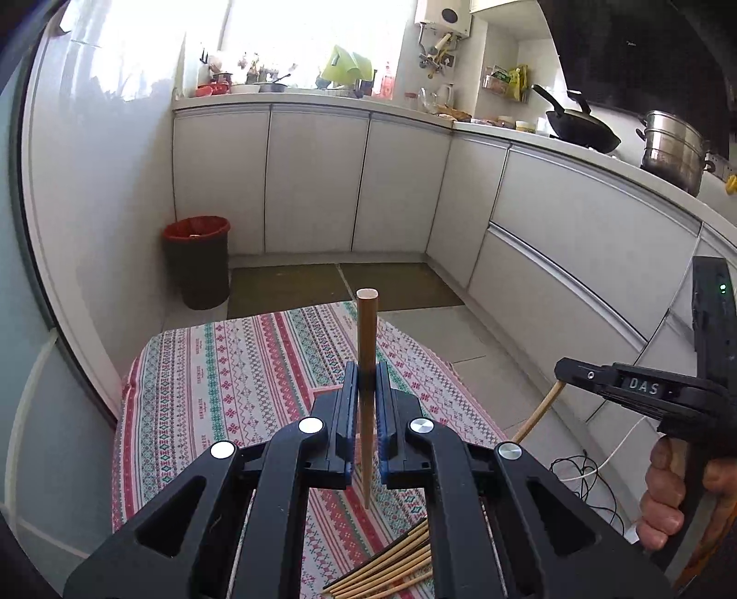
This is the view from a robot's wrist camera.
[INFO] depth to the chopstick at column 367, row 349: 10.9 centimeters
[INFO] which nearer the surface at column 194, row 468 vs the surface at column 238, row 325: The surface at column 194, row 468
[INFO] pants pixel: No pants in this image
